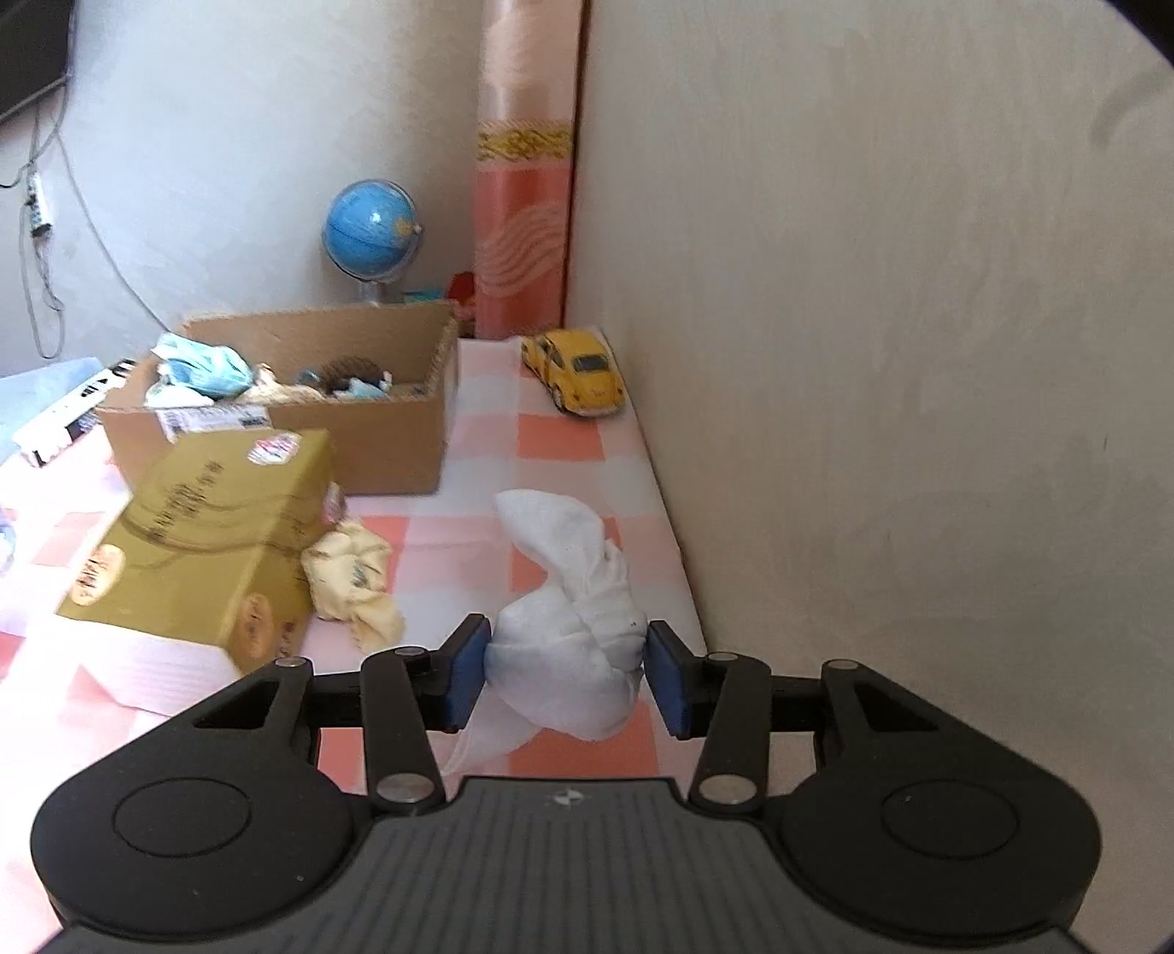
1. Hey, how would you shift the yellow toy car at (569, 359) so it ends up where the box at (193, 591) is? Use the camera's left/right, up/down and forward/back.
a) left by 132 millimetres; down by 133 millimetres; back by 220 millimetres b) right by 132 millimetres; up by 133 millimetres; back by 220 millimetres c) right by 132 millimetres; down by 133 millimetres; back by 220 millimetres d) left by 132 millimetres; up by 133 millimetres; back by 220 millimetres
a
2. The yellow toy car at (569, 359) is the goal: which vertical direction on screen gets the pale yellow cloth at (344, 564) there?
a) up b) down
a
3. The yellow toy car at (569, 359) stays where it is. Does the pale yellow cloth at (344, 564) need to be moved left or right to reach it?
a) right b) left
a
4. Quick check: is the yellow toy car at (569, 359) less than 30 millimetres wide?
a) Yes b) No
b
